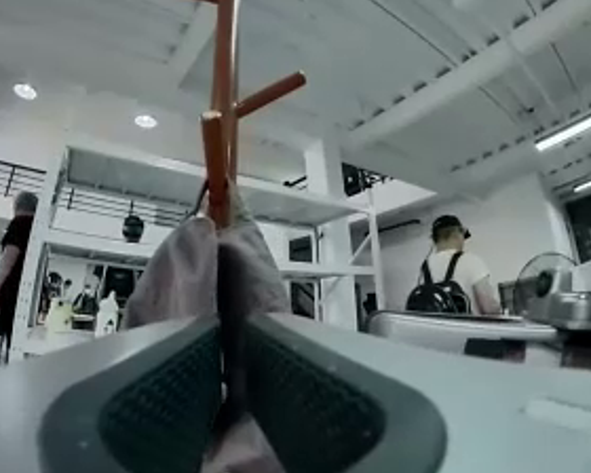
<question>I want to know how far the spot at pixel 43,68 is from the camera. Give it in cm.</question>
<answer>~153.9 cm</answer>
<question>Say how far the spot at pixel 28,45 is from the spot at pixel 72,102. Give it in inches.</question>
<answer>~134.2 in</answer>
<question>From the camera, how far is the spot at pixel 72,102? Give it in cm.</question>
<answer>~405.3 cm</answer>
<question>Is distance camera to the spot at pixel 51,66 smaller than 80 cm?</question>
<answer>no</answer>
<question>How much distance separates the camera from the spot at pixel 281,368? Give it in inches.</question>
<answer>~3.9 in</answer>
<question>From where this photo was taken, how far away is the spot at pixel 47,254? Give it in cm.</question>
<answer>~135.1 cm</answer>
